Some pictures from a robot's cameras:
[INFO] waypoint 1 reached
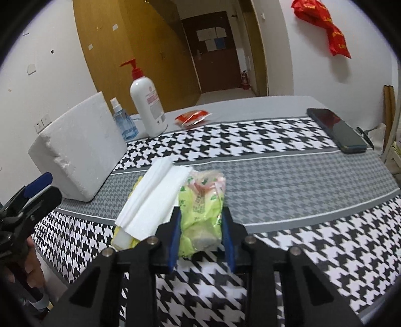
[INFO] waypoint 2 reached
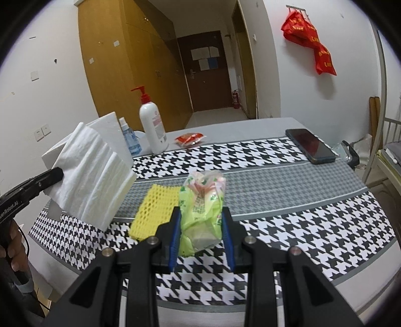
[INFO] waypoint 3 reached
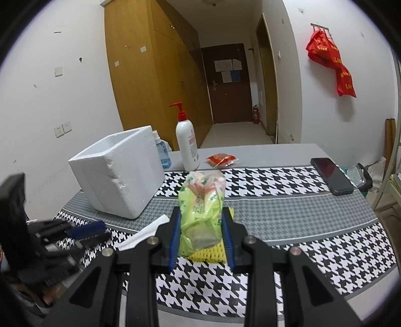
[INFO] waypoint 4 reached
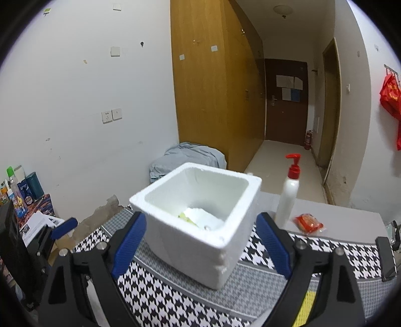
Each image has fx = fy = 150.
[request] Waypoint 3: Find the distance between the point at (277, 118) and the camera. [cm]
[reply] 185.4 cm
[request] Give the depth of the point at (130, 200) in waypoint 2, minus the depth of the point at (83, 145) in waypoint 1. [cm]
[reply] 6.9 cm
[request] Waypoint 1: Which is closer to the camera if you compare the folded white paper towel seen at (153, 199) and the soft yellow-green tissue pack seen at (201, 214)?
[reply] The soft yellow-green tissue pack
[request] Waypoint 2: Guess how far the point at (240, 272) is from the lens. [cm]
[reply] 6.7 cm
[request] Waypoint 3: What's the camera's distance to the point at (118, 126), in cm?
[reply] 152.7 cm
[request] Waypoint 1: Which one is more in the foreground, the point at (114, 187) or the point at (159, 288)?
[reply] The point at (159, 288)
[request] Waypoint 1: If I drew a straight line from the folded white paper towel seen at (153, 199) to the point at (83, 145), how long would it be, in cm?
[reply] 18.7 cm
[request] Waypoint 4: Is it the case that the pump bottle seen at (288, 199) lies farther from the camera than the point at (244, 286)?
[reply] Yes
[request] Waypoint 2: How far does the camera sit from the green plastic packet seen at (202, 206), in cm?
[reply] 11.7 cm
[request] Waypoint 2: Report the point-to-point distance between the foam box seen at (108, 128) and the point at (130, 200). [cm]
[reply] 17.8 cm
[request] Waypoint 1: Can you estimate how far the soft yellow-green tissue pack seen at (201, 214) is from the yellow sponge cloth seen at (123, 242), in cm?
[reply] 9.8 cm
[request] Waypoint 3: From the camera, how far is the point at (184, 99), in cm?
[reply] 196.6 cm
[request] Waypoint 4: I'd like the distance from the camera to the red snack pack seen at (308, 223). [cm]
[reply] 31.4 cm
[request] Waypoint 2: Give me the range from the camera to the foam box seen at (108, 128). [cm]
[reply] 30.7 cm
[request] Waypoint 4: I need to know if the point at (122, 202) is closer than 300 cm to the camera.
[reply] Yes
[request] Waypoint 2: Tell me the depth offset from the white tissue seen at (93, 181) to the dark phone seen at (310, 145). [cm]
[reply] 12.9 cm
